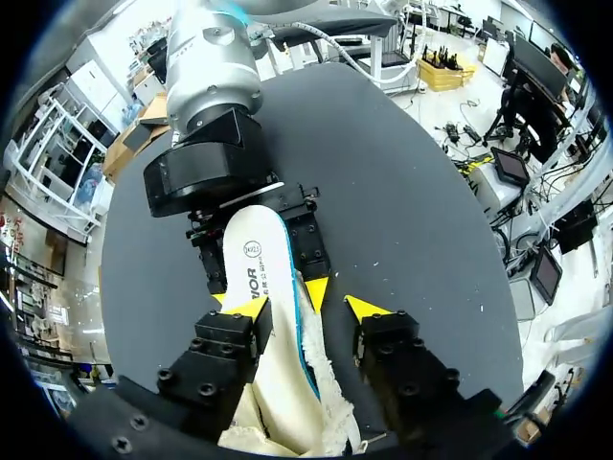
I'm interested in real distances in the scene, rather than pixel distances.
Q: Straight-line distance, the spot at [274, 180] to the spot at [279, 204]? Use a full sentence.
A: Going straight from the spot at [274, 180] to the spot at [279, 204] covers 2.7 centimeters.
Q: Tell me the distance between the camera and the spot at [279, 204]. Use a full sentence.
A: The scene depth at the spot at [279, 204] is 14.3 centimeters.
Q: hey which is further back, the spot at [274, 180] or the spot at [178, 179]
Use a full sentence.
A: Comparing how far the spot at [274, 180] and the spot at [178, 179] are from the camera, the farther is the spot at [274, 180].
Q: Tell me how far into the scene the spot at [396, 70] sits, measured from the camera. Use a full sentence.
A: In camera coordinates, the spot at [396, 70] has a depth of 106.9 centimeters.
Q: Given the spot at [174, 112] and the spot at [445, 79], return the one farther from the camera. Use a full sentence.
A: Between the spot at [174, 112] and the spot at [445, 79], the object deeper in the scene is the spot at [445, 79].
